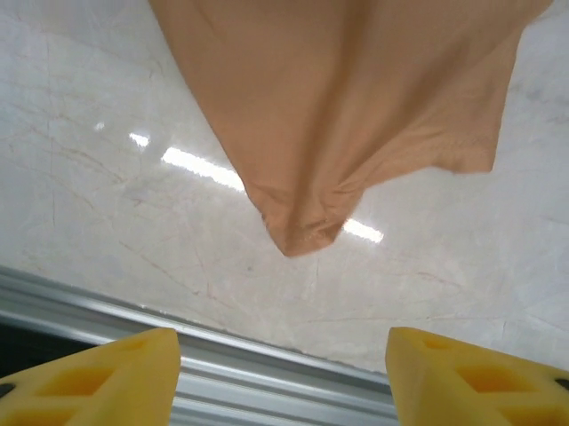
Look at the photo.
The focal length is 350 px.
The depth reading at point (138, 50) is 14 centimetres.
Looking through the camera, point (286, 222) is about 18 centimetres away.
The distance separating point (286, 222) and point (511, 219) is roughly 13 centimetres.
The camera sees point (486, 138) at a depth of 17 centimetres.
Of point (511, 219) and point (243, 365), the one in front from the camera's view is point (511, 219).
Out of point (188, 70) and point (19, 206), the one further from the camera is point (19, 206).
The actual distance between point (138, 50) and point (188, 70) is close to 2 centimetres.
